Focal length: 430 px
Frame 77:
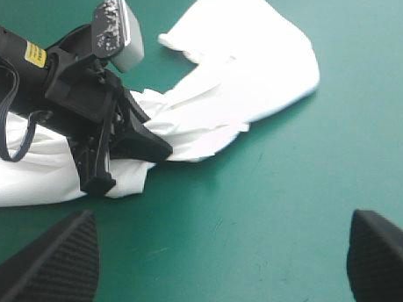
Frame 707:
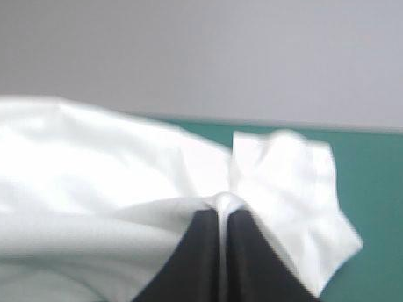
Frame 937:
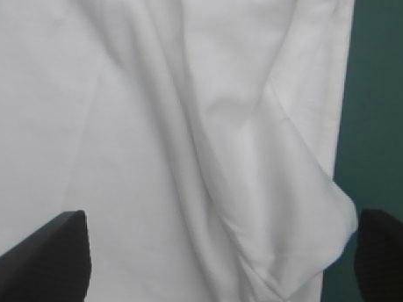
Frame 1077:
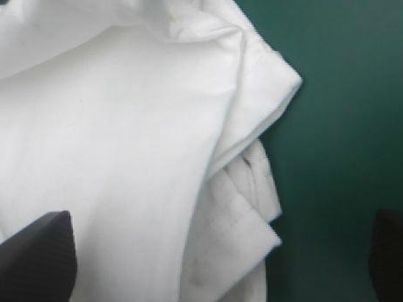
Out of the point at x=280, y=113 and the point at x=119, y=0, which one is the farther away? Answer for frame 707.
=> point at x=119, y=0
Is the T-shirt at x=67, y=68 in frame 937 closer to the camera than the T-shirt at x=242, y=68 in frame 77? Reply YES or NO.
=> YES
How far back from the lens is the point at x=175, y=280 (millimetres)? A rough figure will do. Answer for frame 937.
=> 250
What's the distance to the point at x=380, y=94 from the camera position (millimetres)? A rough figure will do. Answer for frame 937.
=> 228
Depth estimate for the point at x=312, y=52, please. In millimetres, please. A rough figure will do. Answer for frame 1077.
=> 153
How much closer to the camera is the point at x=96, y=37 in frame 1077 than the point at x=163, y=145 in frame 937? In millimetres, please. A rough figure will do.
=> 84
